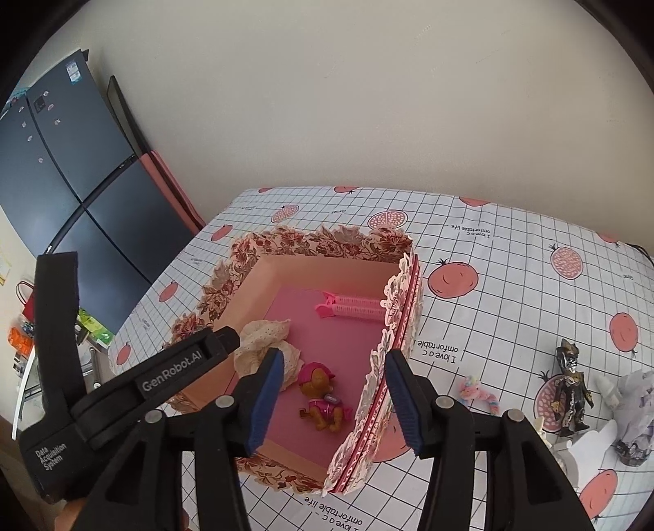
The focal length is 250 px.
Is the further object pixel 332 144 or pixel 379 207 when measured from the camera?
pixel 332 144

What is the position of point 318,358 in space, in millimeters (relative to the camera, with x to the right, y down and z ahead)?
(-16, 87, 303)

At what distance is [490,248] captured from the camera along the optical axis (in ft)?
1.06

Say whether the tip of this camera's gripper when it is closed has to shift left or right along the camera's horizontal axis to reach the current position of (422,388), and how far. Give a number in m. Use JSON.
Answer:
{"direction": "right", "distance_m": 0.032}

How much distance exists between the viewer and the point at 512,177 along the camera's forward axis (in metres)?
0.36

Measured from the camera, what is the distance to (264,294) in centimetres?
37.5

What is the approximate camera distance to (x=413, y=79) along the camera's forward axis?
1.073 ft

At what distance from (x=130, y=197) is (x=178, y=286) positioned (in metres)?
1.01

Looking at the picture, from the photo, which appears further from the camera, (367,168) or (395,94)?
(367,168)

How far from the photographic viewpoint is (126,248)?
105.6 centimetres

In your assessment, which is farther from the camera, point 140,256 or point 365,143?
point 140,256

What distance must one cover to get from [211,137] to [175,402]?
94.7 centimetres

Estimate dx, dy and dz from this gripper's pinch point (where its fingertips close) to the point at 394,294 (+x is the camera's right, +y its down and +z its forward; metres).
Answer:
(0.048, -0.032, 0.064)

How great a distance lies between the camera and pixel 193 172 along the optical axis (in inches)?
41.63

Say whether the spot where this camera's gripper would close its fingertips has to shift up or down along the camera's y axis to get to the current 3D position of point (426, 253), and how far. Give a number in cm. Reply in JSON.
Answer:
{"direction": "up", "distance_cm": 8.9}

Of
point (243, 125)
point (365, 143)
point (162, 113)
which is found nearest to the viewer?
point (365, 143)

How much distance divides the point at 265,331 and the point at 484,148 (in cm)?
49.0

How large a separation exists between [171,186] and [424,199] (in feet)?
4.87

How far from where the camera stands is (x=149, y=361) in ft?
0.28

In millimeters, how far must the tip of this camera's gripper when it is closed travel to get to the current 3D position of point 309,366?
144

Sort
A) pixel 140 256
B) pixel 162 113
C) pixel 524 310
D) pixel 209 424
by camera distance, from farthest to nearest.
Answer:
1. pixel 140 256
2. pixel 162 113
3. pixel 524 310
4. pixel 209 424

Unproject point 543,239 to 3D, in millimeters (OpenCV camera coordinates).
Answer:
(341, -78, 292)

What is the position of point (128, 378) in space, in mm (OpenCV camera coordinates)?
(-80, 35, 70)

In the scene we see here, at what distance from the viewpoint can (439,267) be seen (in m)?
0.34

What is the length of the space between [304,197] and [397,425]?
539 mm

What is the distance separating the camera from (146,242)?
116.6 cm

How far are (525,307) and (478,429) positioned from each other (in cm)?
27.3
